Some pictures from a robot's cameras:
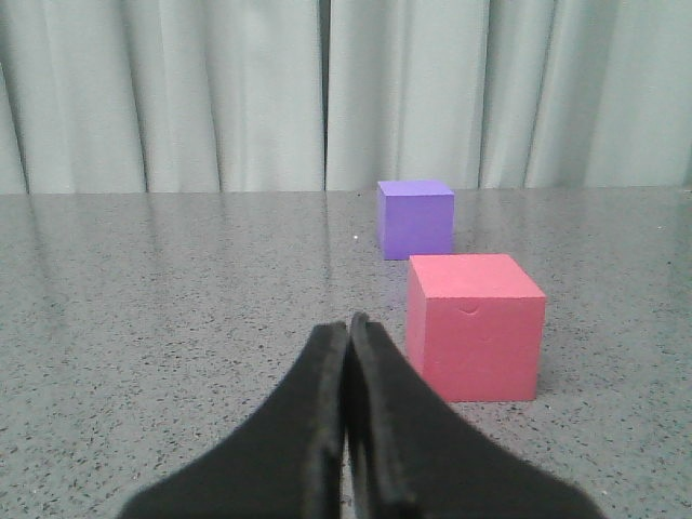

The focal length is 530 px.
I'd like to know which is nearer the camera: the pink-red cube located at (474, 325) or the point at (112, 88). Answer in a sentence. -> The pink-red cube located at (474, 325) is nearer the lens.
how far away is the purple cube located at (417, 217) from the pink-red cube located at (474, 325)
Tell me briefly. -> About 20.5 cm apart.
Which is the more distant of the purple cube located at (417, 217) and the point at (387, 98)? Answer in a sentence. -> That would be the point at (387, 98).
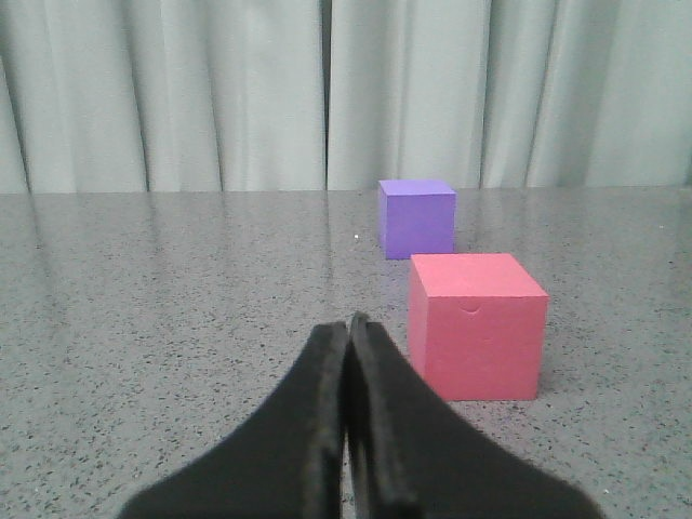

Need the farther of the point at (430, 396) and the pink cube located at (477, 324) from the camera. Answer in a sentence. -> The pink cube located at (477, 324) sits farther back.
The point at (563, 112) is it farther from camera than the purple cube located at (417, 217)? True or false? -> true
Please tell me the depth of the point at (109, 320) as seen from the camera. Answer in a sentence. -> It's about 36.9 cm away.
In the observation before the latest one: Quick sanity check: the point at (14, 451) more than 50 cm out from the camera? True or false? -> false
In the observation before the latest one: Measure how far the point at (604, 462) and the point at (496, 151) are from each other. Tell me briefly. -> About 53.9 cm, straight-line.
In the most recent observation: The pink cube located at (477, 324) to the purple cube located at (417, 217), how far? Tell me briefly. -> Looks like 20.6 cm.
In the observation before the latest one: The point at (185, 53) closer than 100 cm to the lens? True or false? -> true
